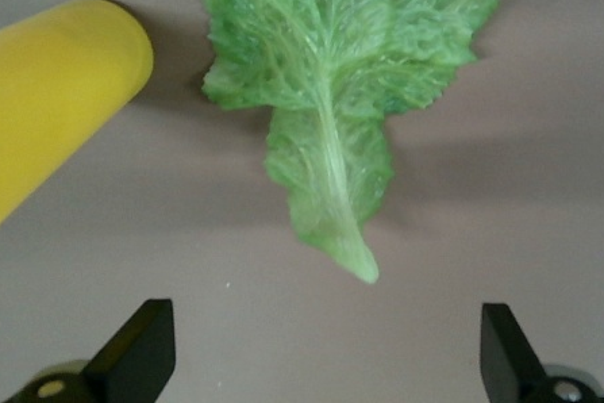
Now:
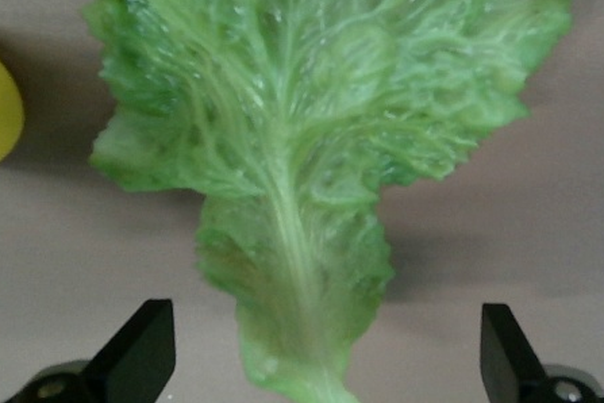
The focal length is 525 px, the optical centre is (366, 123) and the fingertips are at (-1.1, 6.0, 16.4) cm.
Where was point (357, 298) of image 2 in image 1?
[369, 186]
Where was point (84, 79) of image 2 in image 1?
[195, 41]
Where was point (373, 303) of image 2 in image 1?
[380, 190]
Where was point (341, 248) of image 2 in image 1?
[359, 151]
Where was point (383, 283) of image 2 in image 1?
[386, 178]
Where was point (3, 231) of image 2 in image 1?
[125, 151]
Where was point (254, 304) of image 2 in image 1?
[303, 185]
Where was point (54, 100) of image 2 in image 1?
[173, 55]
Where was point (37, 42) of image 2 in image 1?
[167, 17]
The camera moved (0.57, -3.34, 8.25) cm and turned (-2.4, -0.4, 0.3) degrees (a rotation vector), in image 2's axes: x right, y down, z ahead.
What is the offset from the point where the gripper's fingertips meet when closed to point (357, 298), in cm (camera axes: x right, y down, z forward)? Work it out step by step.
Same point in image 1: (369, 186)
Lens distortion: small
Corrected for the turn = (369, 186) rotated by (2.4, 0.4, -0.3) degrees = (373, 164)
Parallax in y = 164 - 298 = -134 px
Pixels from centre = 164 - 123 = 41 px
Depth = (focal length * move down - pixels from centre * move ahead) / parallax = (525 * (-3.34) - 41 * 8.25) / (-134) = (-1753.5 - 338.25) / (-134) = -2091.75 / (-134) = 15.6 cm
Right of the camera = (x - centre x) * depth / focal length = (357 - 366) * 15.6 / 525 = -0.3 cm
Down from the camera = (y - centre y) * depth / focal length = (298 - 123) * 15.6 / 525 = 5.2 cm
Offset = (right, down, depth) - fingertips = (-0.3, 5.2, 15.6) - (-1.1, 6.0, 16.4) = (0.8, -0.8, -0.8) cm
Between the fingers? yes
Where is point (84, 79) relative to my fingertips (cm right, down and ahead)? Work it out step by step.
Same point in image 1: (195, 41)
Lens distortion: small
Corrected for the turn = (195, 41) rotated by (2.4, 0.4, -0.3) degrees = (197, 19)
Parallax in x = 197 - 84 = 113 px
Pixels from centre = 197 - 366 = -169 px
Depth = (focal length * move right - pixels from centre * move ahead) / parallax = (525 * 0.57 - (-169) * 8.25) / 113 = (299.25 - (-1394.25)) / 113 = 1693.5 / 113 = 15.0 cm
Right of the camera = (x - centre x) * depth / focal length = (84 - 366) * 15.0 / 525 = -8.1 cm
Down from the camera = (y - centre y) * depth / focal length = (79 - 123) * 15.0 / 525 = -1.3 cm
Offset = (right, down, depth) - fingertips = (-8.1, -1.3, 15.0) - (-1.1, 6.0, 16.4) = (-7.0, -7.3, -1.4) cm
Between the fingers? no
